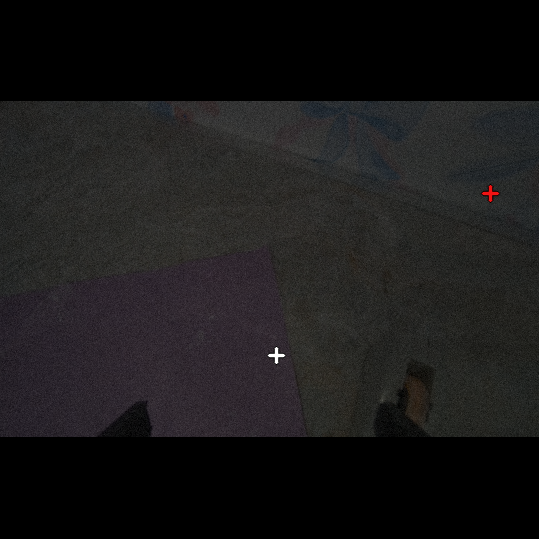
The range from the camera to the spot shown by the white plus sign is 26 cm.
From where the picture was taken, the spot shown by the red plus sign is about 32 cm away.
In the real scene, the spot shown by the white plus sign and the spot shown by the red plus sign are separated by 34 cm, point to point.
